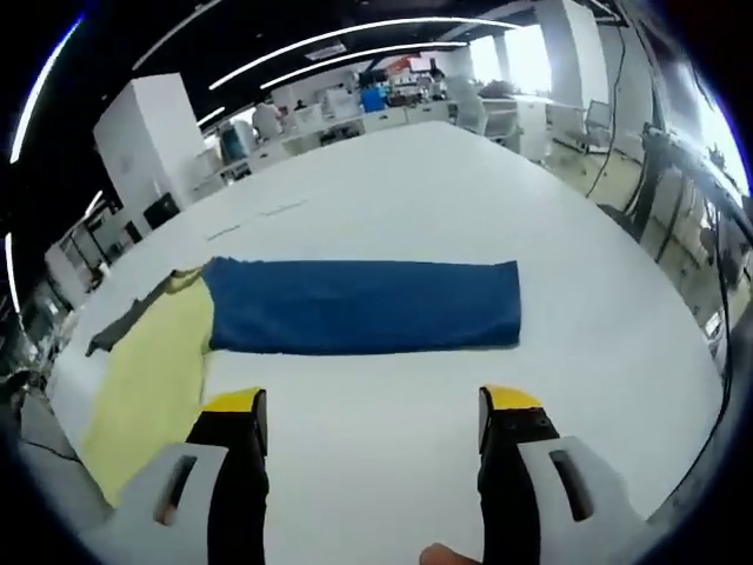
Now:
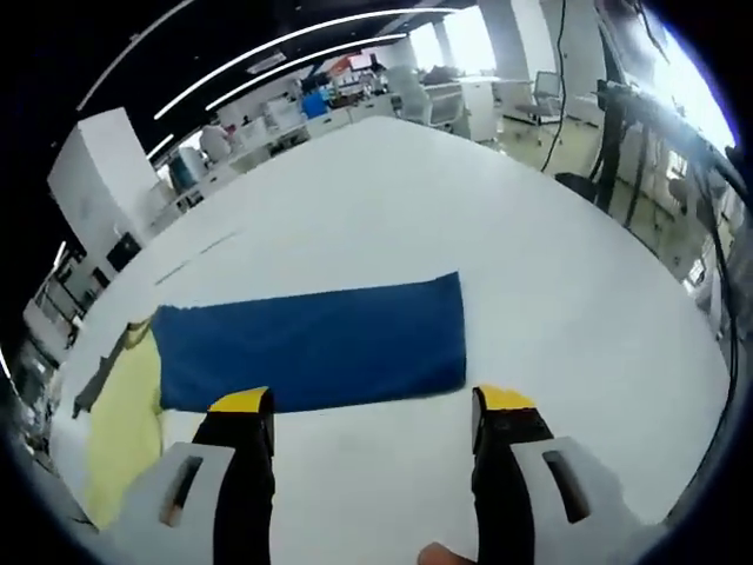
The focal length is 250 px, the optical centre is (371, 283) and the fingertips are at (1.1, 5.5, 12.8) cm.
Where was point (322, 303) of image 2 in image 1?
[387, 269]
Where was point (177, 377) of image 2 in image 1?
[233, 319]
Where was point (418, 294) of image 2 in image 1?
[478, 274]
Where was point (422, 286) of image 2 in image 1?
[483, 268]
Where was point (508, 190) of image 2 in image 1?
[557, 208]
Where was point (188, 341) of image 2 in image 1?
[249, 290]
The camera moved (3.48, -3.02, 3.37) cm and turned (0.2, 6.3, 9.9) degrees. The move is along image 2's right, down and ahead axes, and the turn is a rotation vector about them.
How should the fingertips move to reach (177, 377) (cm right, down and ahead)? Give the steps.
Same point in image 1: (233, 319)
Lens distortion: too large to triangulate
Estimated depth ~ 19.5 cm
Right of the camera ~ -21.0 cm
Down from the camera ~ 10.2 cm
From the fingertips = (right, down, depth) - fingertips = (-21.0, 10.2, 19.5) - (1.1, 5.5, 12.8) = (-22.1, 4.7, 6.7) cm
Is that point where the fingertips would close? no
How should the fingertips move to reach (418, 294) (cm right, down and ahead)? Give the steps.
Same point in image 1: (478, 274)
Lens distortion: too large to triangulate
Estimated depth ~ 18.2 cm
Right of the camera = (x - centre x) * depth / focal length = (418 - 371) * 18.2 / 250 = 3.4 cm
Down from the camera = (y - centre y) * depth / focal length = (294 - 283) * 18.2 / 250 = 0.8 cm
From the fingertips = (right, down, depth) - fingertips = (3.4, 0.8, 18.2) - (1.1, 5.5, 12.8) = (2.3, -4.7, 5.4) cm
Is that point where the fingertips would close? no
